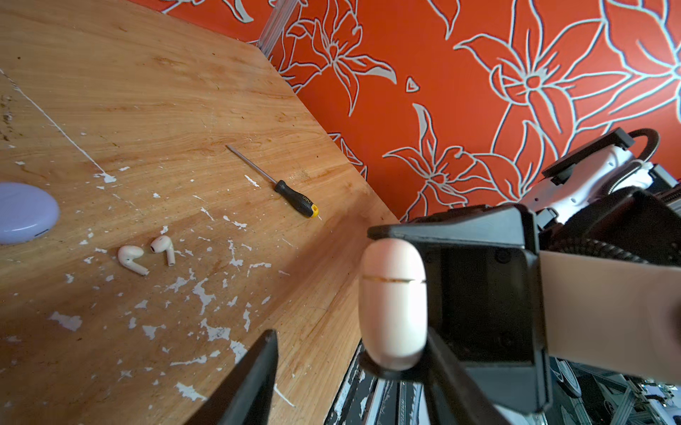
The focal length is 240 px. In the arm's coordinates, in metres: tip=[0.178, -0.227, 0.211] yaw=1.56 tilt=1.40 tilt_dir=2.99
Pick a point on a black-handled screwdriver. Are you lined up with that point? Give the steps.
Black-handled screwdriver: pixel (301, 202)
Where the gripper would land if lowered straight down: (344, 342)
Error right in the image ≈ 0.051 m, ignoring height (the point only appears left of the landing spot because of the viewpoint)
Error up in the image ≈ 0.292 m
Image right, in the arm's axes = (cos(yaw), sin(yaw)) = (cos(1.56), sin(1.56)) = (0.011, 1.000)
Image up, in the arm's axes = (-sin(yaw), cos(yaw)) = (-1.000, 0.011)
Move = error right × image right + error up × image up = 0.051 × (0.011, 1.000) + 0.292 × (-1.000, 0.011) = (-0.291, 0.054) m
Target = tip + move = (0.178, -0.227) + (-0.291, 0.054) = (-0.113, -0.173) m
Length of the move = √((-0.291)² + 0.054²) = 0.296 m
Lined up (within 0.02 m)? 0.296 ≥ 0.02, so no
